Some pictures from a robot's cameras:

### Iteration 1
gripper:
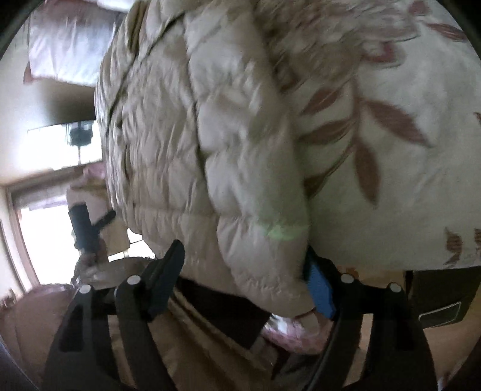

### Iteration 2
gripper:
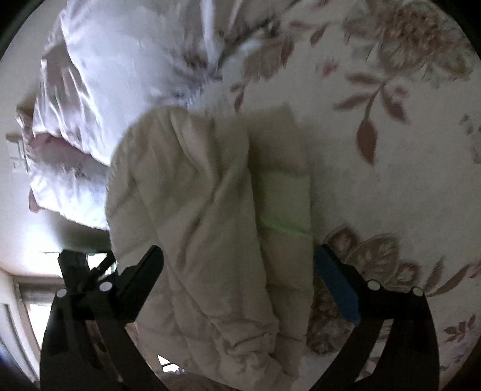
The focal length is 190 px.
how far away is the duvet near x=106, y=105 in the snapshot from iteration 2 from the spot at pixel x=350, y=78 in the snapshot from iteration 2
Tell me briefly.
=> Roughly 322 mm.
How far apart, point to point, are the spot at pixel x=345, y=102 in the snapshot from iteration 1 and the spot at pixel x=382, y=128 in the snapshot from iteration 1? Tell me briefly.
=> Roughly 25 mm.
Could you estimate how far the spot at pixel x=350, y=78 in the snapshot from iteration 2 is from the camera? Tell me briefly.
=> Depth: 127 mm.
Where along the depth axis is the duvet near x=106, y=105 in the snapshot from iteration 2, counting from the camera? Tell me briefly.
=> Roughly 201 mm from the viewpoint.
